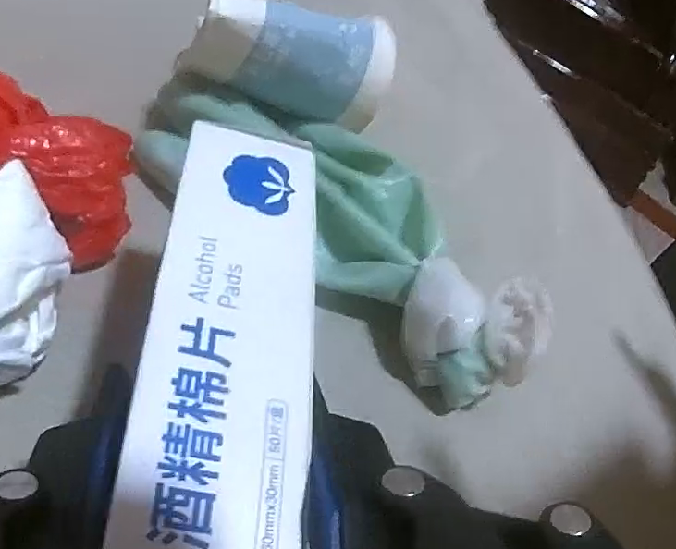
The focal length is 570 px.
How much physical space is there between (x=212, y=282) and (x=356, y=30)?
12.8 centimetres

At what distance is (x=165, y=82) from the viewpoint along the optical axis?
0.730 feet

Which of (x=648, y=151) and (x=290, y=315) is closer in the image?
(x=290, y=315)

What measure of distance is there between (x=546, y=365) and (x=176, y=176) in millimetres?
150

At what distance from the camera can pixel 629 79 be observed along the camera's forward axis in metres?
1.079

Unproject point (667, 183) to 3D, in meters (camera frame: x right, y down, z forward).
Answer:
(0.972, -0.233, 1.431)

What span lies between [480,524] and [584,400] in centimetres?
13.9

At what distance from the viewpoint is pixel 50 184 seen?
138 millimetres

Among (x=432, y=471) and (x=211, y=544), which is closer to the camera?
(x=211, y=544)

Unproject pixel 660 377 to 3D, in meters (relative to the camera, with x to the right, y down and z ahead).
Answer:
(0.145, 0.047, 0.219)

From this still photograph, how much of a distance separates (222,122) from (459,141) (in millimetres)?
128

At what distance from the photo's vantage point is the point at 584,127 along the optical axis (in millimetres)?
1176

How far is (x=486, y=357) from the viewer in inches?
6.47

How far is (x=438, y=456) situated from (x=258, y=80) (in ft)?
0.450

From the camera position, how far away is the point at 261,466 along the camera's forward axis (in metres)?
0.087

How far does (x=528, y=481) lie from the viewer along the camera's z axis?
0.169 meters

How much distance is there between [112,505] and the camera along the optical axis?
7.5 centimetres

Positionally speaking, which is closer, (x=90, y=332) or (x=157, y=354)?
(x=157, y=354)

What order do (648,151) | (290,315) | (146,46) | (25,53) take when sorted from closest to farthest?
(290,315), (25,53), (146,46), (648,151)

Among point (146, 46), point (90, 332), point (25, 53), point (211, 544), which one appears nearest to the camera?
point (211, 544)

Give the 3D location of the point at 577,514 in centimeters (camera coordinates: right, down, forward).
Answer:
(3.9, 3.7, 7.8)

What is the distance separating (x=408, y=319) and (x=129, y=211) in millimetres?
96

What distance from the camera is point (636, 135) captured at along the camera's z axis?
1.136 meters
